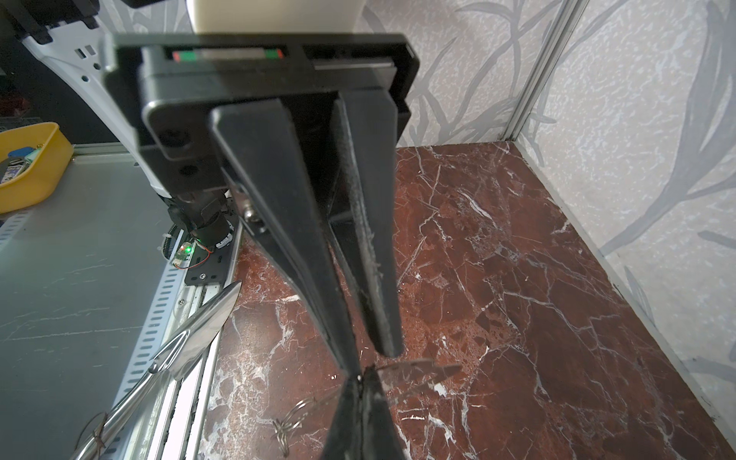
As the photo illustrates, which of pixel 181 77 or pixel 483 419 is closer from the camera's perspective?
pixel 181 77

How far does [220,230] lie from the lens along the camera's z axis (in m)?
0.50

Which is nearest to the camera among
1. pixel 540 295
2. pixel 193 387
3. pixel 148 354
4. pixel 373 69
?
pixel 373 69

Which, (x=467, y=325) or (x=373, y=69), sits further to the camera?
(x=467, y=325)

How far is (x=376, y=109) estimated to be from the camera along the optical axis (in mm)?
84

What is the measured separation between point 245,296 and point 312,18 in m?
0.46

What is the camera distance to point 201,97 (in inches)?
2.66

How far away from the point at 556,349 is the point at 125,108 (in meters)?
0.56

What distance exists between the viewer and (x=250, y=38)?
81mm

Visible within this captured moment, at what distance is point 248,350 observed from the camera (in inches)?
16.18

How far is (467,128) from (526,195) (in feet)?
0.88

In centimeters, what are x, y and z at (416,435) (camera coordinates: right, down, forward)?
(7.9, 25.8, 35.1)

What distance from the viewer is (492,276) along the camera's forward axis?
48.9 cm

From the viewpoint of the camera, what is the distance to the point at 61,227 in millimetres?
547

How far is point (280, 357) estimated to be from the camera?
0.41 m

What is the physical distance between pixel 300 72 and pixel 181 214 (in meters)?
0.43

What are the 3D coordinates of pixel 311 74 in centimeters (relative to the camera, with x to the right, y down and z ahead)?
(-1.5, -4.6, 8.1)
